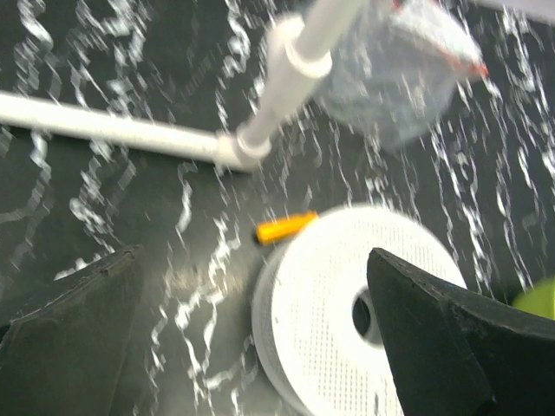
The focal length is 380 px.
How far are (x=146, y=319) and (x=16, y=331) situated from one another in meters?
0.278

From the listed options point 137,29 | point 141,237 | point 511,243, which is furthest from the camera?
point 511,243

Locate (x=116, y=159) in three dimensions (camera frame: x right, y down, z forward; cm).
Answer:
(-16.0, -4.8, 36.5)

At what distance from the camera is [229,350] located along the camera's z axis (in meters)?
0.343

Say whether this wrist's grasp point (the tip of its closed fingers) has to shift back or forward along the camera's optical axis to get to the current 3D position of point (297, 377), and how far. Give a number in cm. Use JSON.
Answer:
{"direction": "forward", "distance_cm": 14.0}

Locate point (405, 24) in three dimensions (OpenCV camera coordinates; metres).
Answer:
(0.172, -0.247, 0.511)

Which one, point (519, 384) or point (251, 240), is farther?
point (251, 240)

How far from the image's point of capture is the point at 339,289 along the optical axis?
323 mm

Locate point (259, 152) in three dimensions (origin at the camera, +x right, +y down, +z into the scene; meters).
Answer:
(-0.017, -0.053, 0.361)

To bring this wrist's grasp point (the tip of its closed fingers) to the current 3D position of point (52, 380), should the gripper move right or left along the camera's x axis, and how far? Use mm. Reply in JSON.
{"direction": "left", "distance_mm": 42}

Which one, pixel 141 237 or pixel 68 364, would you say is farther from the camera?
pixel 141 237

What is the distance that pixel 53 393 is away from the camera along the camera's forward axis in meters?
0.083

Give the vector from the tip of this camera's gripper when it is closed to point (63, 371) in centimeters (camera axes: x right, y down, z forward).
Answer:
(-4.3, 2.0, -6.2)

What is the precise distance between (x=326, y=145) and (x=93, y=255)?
10.99 inches

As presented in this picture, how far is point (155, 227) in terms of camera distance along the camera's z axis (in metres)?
0.356

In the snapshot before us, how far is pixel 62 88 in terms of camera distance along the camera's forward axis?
0.370m

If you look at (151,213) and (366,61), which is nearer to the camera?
(151,213)

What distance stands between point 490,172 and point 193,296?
1.393ft

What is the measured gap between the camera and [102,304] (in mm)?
109

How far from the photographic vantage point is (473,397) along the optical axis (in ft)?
0.257

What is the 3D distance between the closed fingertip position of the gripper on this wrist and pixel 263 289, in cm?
21.6

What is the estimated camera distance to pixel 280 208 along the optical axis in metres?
0.404

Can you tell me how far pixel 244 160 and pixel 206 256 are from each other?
10.1 cm

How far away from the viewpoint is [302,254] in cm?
32.1

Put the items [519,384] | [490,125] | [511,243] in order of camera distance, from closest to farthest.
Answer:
[519,384] → [511,243] → [490,125]

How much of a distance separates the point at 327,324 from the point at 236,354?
0.310ft

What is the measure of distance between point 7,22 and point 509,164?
638mm
